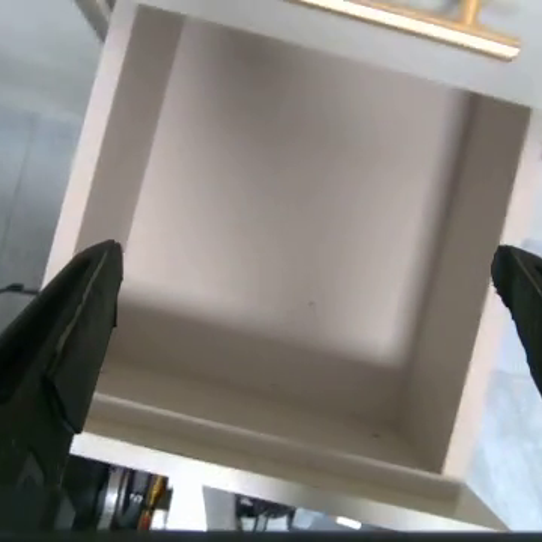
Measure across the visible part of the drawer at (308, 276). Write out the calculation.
Actual size ≈ 34.1 cm
Endpoints: (60, 217), (504, 323)
Apparent size = √((504 − 60)² + (323 − 217)²) = 456 px
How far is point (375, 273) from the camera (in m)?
0.505
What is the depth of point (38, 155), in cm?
84.9
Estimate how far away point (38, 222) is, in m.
0.851
